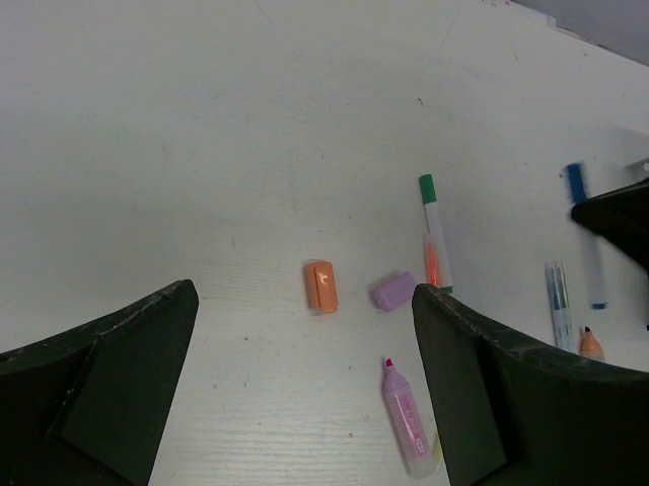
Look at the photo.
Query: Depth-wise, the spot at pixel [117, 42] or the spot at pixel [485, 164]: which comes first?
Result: The spot at pixel [117, 42].
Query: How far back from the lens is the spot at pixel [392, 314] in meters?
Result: 0.373 m.
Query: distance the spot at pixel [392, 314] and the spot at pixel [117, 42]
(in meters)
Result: 0.341 m.
